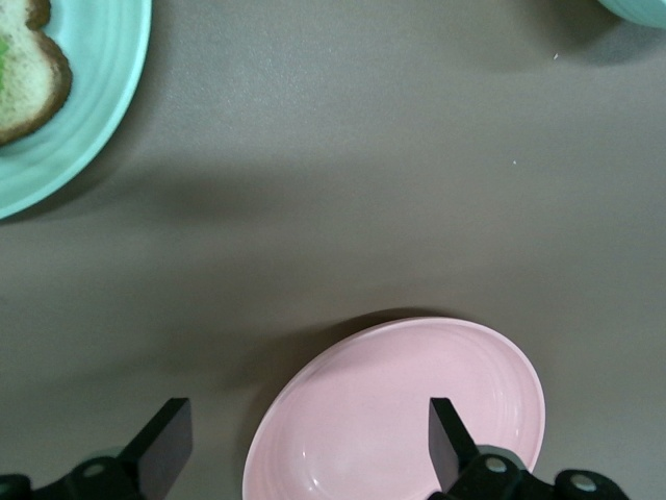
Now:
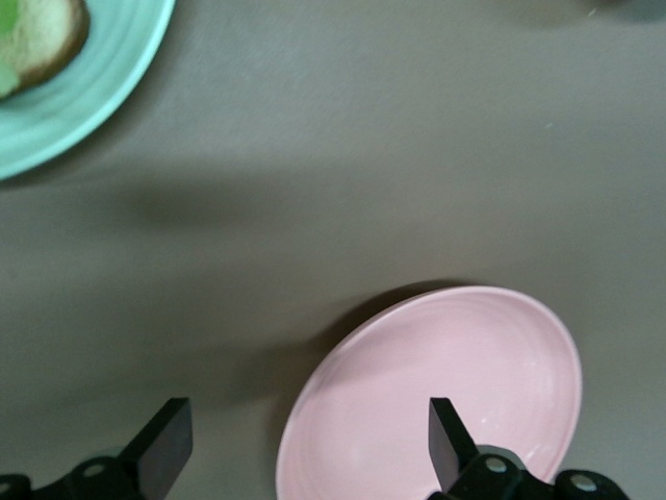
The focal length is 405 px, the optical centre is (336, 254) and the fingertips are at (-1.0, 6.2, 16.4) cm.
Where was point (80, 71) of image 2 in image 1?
[64, 122]
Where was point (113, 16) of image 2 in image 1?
[94, 71]
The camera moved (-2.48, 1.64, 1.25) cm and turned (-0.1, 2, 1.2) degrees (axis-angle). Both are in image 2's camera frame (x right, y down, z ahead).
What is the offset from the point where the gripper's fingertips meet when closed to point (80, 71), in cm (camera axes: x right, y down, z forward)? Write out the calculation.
In image 1: (64, 122)
Lens distortion: small
Without the rotation = (64, 122) rotated by (0.1, -2, -1.2) degrees = (40, 124)
Disparity in y = 124 - 71 = 53 px
Pixels from centre = 124 - 254 = -130 px
Depth = (focal length · move down - pixels from centre · move ahead) / disparity = (405 · 1.64 - (-130) · 1.25) / 53 = (664.2 - (-162.5)) / 53 = 826.7 / 53 = 15.6 cm
Right of the camera = (x - centre x) · depth / focal length = (80 - 336) · 15.6 / 405 = -9.9 cm
Down from the camera = (y - centre y) · depth / focal length = (71 - 254) · 15.6 / 405 = -7.0 cm
From the fingertips = (right, down, depth) - fingertips = (-9.9, -7.0, 15.6) - (-1.0, 6.2, 16.4) = (-8.9, -13.2, -0.8) cm
Would the fingertips close on that exact spot? no
